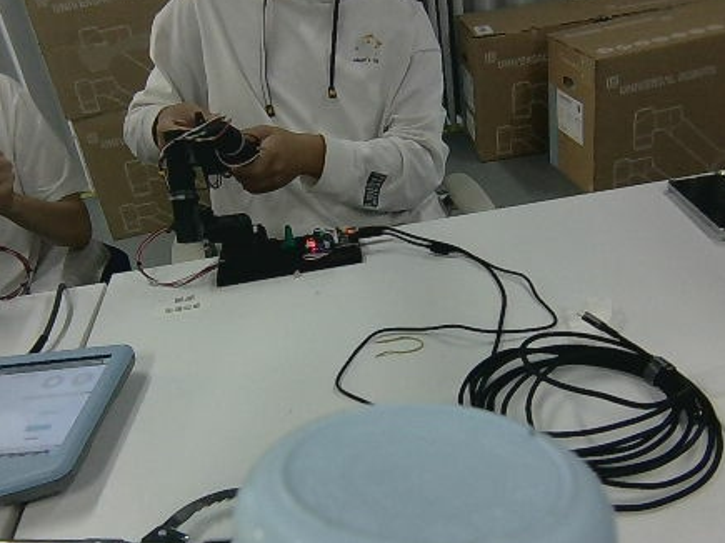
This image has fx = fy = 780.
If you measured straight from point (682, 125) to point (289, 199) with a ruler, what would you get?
About 5.7 feet.

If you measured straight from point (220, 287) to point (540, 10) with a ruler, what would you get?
About 7.8 feet.

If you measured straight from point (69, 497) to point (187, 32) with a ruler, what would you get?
About 3.0 feet.

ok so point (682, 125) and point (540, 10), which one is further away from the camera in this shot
Point (540, 10).

